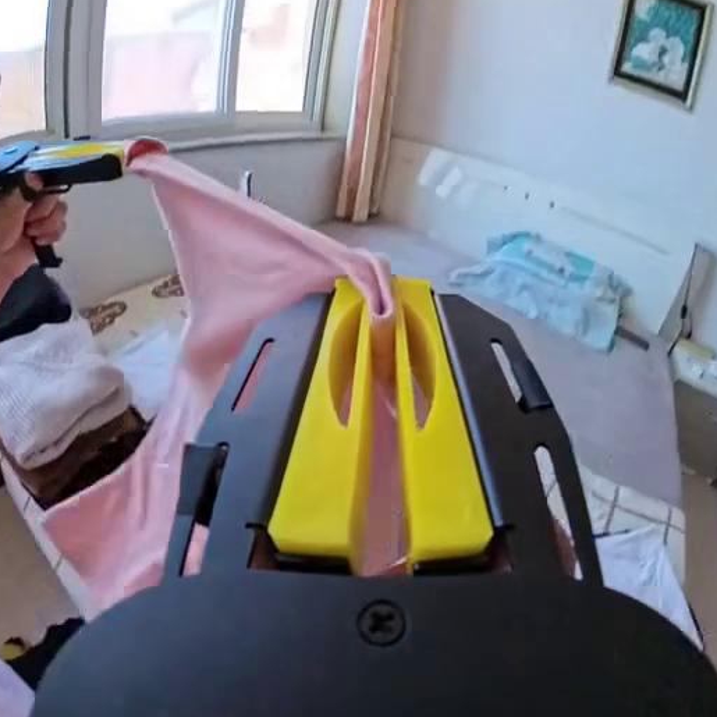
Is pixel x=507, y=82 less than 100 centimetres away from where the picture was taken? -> Nope.
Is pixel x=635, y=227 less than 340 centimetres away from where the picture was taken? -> Yep.
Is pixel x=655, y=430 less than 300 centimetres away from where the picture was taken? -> Yep.
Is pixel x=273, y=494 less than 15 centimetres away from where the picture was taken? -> Yep.
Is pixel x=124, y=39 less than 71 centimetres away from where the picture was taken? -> Nope.
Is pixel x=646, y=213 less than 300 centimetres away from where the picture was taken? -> Yep.
